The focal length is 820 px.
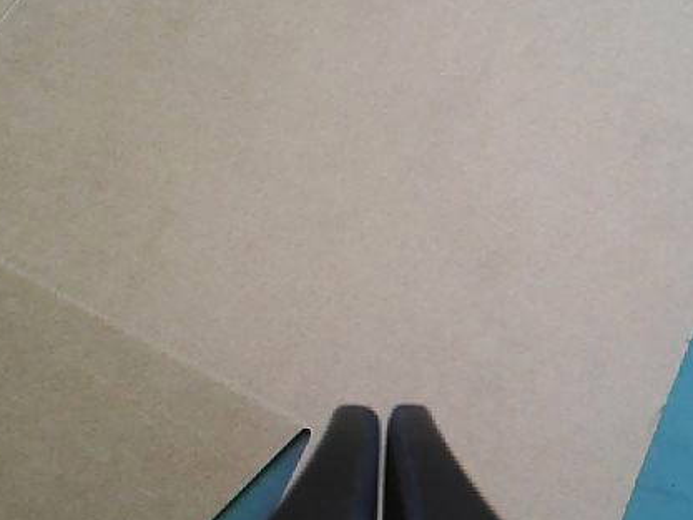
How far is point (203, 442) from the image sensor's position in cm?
27.2

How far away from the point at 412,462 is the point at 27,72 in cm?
26.6

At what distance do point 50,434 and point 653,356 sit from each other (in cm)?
20.3

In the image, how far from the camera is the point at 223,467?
0.884ft

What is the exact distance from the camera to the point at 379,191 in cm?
29.8

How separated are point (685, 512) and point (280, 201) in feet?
0.56

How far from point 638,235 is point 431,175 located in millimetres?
78

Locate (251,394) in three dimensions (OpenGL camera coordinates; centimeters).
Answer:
(-3.2, -4.5, -27.6)

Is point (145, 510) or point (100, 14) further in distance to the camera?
point (100, 14)

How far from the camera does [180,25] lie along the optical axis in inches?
12.54

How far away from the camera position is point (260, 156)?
302mm

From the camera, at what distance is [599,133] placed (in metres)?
0.30

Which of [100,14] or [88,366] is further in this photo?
[100,14]

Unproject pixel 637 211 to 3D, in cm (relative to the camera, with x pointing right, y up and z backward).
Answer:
(10.5, 1.8, -29.5)

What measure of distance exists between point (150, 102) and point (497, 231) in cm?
13.7

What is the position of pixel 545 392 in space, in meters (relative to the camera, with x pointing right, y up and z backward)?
(0.067, -0.045, -0.276)

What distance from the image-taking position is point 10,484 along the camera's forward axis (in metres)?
0.27

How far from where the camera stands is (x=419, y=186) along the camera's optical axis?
299mm

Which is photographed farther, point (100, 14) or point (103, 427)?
point (100, 14)

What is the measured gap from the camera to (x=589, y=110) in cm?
30.7

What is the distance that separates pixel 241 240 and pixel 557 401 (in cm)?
12.2
